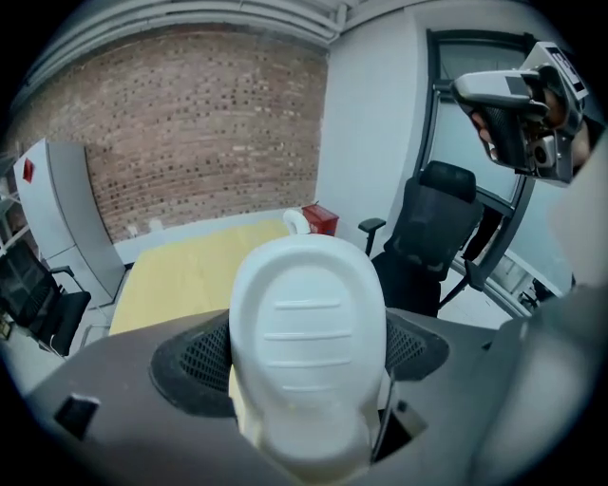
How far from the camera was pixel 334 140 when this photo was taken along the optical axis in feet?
4.546

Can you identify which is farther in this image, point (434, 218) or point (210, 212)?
point (210, 212)

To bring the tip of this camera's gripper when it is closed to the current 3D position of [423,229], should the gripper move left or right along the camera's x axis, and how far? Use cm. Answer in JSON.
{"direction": "right", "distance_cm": 66.7}

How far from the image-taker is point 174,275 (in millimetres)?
311

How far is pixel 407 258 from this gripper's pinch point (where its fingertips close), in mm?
904

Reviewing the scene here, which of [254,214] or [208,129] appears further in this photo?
[254,214]

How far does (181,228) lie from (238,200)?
68.5 centimetres

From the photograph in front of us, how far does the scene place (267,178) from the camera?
149.9 centimetres

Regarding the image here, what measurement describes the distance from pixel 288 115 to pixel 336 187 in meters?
0.961

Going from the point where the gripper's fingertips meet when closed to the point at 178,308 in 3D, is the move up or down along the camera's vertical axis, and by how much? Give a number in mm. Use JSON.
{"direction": "down", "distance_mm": 101}

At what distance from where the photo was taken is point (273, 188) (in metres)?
1.592

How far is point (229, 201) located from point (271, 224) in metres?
1.124

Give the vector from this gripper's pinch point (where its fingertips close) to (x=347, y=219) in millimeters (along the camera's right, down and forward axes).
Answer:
(462, -305, 1468)

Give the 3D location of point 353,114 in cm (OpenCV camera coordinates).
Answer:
(46.4, -123.5, 107.4)

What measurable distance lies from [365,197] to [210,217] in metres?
1.609

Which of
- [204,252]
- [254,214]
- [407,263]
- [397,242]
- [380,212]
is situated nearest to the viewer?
[204,252]

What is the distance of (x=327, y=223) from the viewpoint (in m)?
1.210

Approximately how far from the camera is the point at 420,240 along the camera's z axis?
70.7 cm

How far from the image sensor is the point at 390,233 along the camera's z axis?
1324 millimetres

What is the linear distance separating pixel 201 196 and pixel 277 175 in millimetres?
846

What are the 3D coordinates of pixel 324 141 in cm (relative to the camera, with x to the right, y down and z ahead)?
(22.5, -120.7, 151.6)

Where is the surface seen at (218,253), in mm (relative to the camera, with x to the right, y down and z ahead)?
(-263, 37, 396)

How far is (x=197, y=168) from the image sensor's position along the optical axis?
1065 mm

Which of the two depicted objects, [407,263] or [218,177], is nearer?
[407,263]

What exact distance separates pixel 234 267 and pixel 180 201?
1360 mm

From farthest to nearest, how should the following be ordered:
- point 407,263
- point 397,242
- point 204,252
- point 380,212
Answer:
point 380,212 > point 397,242 > point 407,263 > point 204,252

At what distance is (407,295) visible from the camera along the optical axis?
646 millimetres
